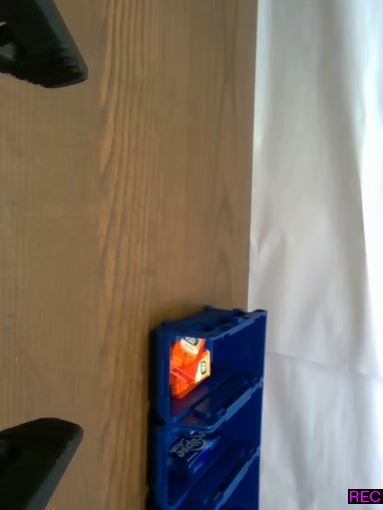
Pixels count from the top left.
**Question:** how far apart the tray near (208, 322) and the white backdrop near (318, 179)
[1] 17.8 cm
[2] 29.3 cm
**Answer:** [2] 29.3 cm

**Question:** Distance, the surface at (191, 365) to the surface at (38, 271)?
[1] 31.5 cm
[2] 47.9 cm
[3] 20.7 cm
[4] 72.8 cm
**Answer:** [3] 20.7 cm

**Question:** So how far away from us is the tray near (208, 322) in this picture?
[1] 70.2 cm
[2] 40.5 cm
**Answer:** [2] 40.5 cm

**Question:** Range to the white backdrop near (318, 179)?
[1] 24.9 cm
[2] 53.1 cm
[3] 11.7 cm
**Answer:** [2] 53.1 cm

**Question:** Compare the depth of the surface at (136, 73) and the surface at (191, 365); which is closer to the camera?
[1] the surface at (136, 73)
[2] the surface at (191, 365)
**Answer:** [1] the surface at (136, 73)

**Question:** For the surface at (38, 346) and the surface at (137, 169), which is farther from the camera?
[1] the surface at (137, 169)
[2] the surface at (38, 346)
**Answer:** [1] the surface at (137, 169)

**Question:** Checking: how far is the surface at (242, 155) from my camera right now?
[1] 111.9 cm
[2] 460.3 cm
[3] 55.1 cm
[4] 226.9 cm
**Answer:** [3] 55.1 cm

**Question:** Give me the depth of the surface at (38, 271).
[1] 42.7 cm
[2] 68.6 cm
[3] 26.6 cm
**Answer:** [3] 26.6 cm

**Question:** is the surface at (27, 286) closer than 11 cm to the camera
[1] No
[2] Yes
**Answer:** [1] No

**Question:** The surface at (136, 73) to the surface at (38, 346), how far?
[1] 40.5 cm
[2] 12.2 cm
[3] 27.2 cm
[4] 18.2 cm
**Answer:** [3] 27.2 cm

